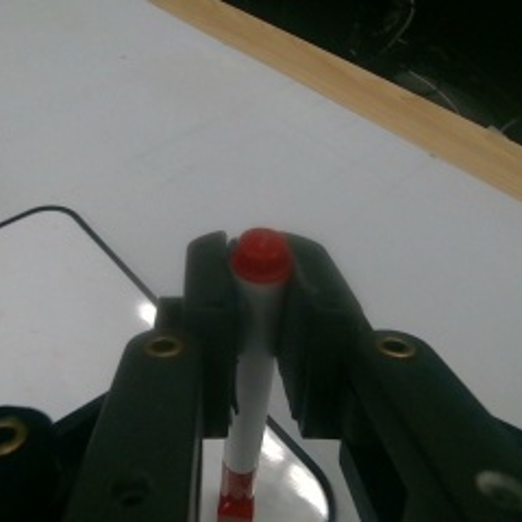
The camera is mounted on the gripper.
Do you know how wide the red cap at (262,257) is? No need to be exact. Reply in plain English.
It's about 11 mm across.
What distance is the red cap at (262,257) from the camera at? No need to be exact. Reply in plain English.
About 88 mm.
